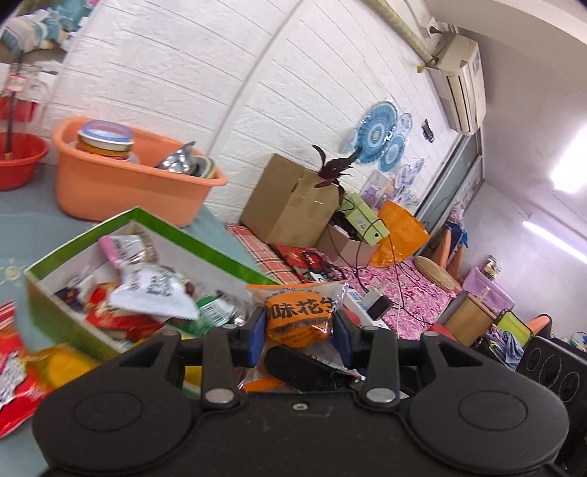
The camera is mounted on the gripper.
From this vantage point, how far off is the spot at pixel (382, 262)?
Estimated at 1.301 m.
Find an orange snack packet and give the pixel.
(301, 317)
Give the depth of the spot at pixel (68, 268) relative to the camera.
Around 0.214 m.
